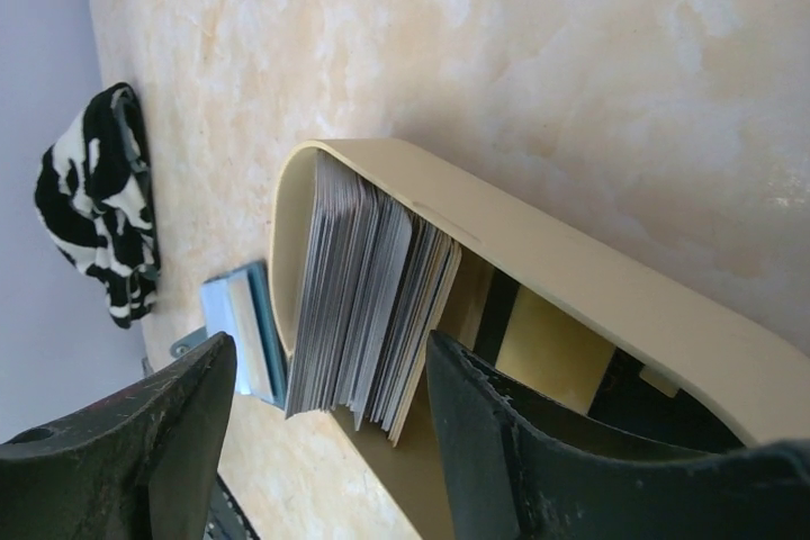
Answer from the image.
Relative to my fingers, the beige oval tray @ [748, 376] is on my right.
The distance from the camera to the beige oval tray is 85 millimeters.
